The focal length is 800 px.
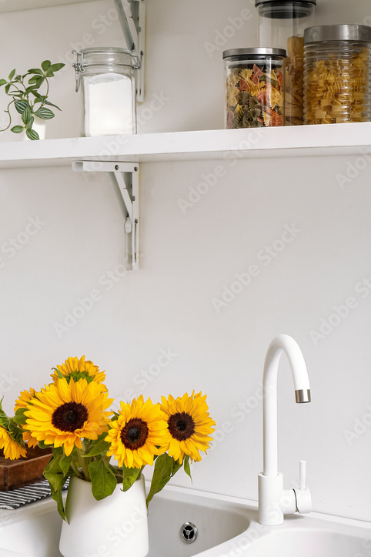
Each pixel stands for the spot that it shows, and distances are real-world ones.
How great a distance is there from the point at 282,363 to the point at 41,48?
2.86 ft

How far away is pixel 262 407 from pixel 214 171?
466mm

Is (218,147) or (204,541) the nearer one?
(218,147)

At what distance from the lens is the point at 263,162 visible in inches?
59.3

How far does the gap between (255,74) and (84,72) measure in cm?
37

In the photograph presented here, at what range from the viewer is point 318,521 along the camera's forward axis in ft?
4.60

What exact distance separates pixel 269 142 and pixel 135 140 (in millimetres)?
249

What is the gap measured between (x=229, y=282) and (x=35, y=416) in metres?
0.51

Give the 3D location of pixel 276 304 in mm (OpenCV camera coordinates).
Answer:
(172, 49, 1510)

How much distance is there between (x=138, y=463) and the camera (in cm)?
121

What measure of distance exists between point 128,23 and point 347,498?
0.99 m

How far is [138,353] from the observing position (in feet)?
5.52

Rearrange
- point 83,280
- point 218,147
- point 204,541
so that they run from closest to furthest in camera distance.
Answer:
1. point 218,147
2. point 204,541
3. point 83,280

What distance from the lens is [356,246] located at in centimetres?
142

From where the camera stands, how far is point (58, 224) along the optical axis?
1.77 meters

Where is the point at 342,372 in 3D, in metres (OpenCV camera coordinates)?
(0.28, 0.17, 1.44)

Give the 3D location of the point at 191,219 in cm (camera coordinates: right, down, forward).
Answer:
(1, -12, 160)

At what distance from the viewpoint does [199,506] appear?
1471 millimetres

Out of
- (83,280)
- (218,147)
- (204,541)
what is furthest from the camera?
(83,280)

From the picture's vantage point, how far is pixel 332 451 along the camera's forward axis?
1.45m

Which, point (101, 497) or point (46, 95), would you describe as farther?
point (46, 95)

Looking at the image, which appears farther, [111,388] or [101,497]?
[111,388]

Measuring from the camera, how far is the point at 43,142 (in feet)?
4.65
